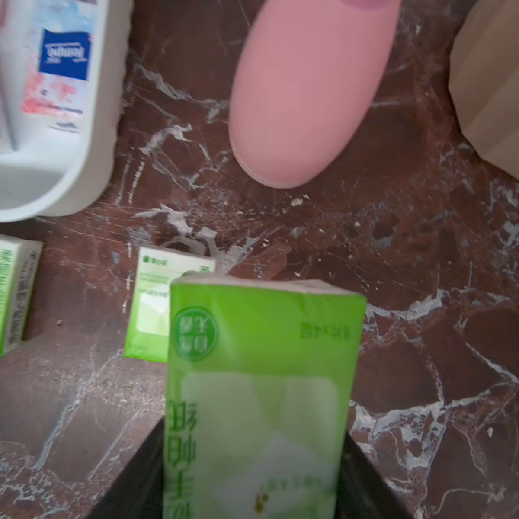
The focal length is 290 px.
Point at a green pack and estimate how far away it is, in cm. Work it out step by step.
Pixel: (262, 382)
Opposite edges: (166, 394), (349, 403)
Size in the image = √((349 - 166)² + (403 - 394)²) = 183 px
Physical size ≈ 4.6 cm
Distance from the camera = focal length · physical size / size in the image = 290 · 4.6 / 183 = 7.3 cm
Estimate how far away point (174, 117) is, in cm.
22.7
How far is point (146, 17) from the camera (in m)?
0.225
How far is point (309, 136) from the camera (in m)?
0.156
